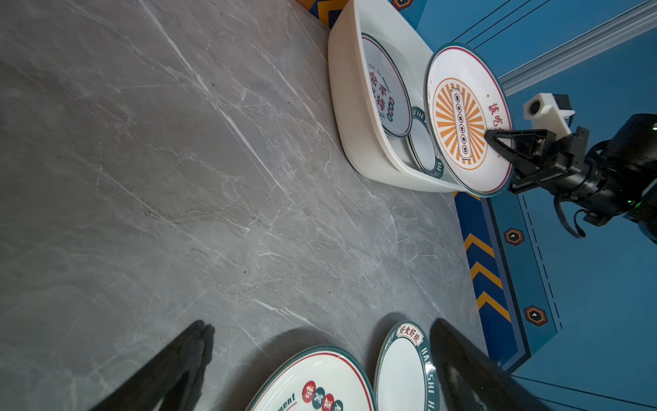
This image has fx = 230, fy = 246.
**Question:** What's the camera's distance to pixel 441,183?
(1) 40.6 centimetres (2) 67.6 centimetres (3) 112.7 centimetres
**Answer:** (1)

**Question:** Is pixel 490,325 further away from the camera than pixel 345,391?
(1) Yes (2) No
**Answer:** (1)

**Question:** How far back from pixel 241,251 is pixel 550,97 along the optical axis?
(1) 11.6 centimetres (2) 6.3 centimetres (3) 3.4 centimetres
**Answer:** (1)

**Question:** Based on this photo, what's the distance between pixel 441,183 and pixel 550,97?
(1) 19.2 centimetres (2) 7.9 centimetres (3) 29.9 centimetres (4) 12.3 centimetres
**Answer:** (1)

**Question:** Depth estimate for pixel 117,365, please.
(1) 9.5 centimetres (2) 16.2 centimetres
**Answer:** (2)

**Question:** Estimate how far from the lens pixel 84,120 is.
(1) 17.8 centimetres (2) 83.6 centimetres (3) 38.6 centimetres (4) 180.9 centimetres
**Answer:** (1)

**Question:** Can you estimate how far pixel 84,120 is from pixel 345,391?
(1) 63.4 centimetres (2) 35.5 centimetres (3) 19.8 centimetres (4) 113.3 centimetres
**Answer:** (2)

